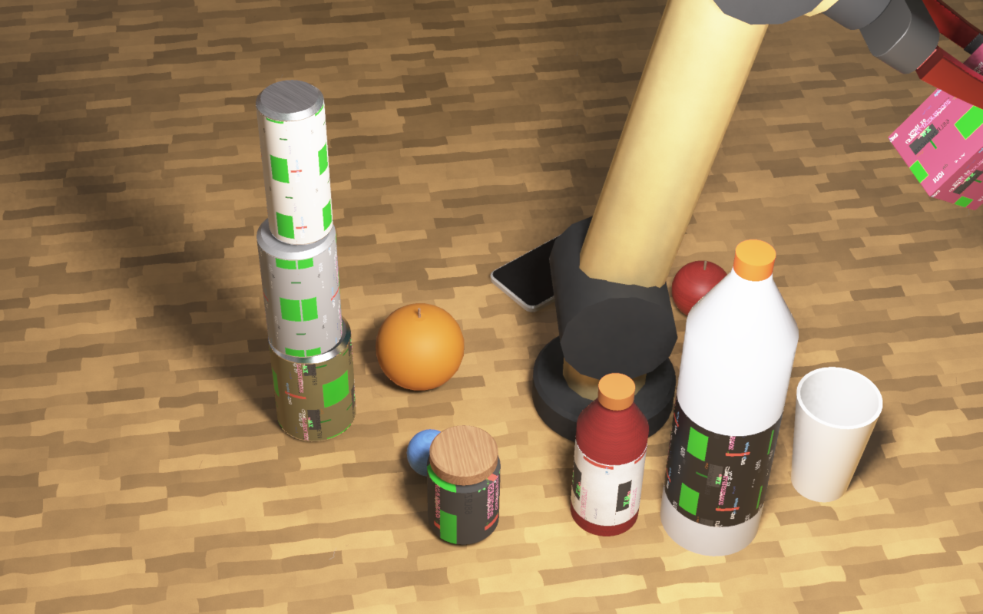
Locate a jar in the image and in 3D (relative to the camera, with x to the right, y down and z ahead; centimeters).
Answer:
(463, 484), at (-2.3, 14.8, 128.6)

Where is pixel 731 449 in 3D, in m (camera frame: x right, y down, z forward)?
(0.194, 0.115, 1.243)

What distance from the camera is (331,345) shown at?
1.354 meters

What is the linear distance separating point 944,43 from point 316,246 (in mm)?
1009

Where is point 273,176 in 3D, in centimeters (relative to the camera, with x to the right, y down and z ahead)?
(-17.3, -10.4, 122.8)

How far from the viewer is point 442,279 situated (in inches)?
62.81

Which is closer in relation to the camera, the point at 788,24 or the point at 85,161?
the point at 85,161

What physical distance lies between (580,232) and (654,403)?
6.90 inches

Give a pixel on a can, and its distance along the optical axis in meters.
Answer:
(295, 161), 1.213 meters

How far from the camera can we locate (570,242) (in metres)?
1.384

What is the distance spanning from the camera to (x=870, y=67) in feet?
6.204

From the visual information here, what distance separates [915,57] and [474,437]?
1.548ft

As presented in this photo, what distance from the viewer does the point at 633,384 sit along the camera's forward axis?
126.9 cm

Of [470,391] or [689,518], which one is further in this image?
[470,391]

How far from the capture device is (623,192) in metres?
1.273

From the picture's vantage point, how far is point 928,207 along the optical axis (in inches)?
66.69

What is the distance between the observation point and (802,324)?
1.554 metres

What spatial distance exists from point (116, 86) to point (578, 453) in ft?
2.757

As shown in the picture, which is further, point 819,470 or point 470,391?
point 470,391
